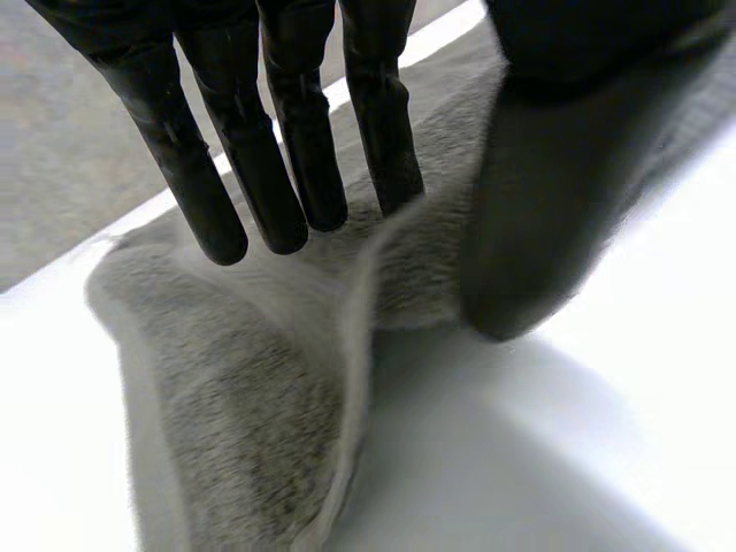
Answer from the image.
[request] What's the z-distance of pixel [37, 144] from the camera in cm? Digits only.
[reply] 51.2
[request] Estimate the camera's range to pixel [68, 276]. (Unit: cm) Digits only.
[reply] 47.9
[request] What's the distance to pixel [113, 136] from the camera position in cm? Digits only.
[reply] 54.6
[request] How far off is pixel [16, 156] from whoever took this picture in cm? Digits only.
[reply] 50.7
